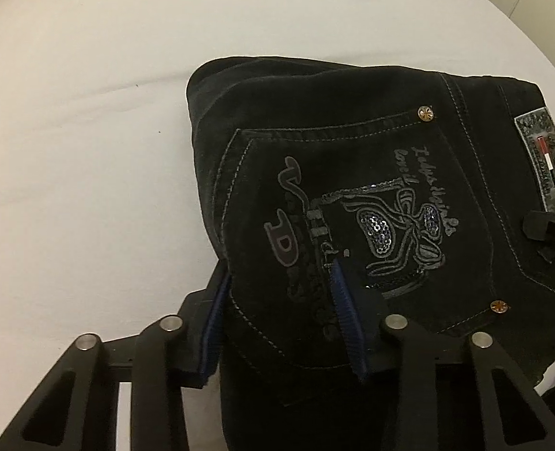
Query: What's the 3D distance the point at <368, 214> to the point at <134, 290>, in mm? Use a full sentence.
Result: Going straight from the point at <368, 214> to the point at <134, 290> covers 117 mm.
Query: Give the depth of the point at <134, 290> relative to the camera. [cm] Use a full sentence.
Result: Seen from the camera, the point at <134, 290> lies at a depth of 12.9 cm.
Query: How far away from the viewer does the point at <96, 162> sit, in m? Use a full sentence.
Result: The depth of the point at <96, 162> is 0.155 m.
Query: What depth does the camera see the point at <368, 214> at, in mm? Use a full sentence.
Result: In this image, the depth of the point at <368, 214> is roughly 136 mm.
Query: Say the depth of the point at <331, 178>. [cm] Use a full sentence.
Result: Relative to the camera, the point at <331, 178> sits at a depth of 13.9 cm.
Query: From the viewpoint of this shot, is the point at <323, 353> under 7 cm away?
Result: No
